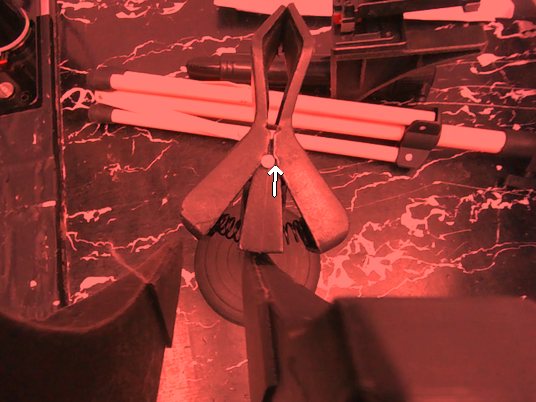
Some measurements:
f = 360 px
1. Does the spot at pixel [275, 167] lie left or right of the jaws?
right
